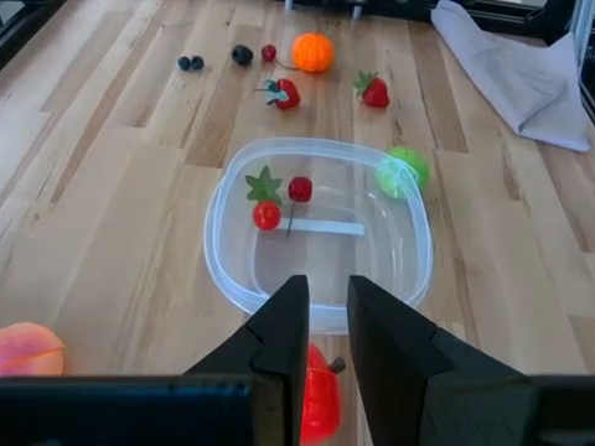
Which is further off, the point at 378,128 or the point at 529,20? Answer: That's the point at 529,20.
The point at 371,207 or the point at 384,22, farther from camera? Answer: That would be the point at 384,22.
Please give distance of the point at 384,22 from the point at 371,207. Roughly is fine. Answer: My estimate is 15 in.
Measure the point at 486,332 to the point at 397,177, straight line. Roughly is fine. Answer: I'd say 6 in.
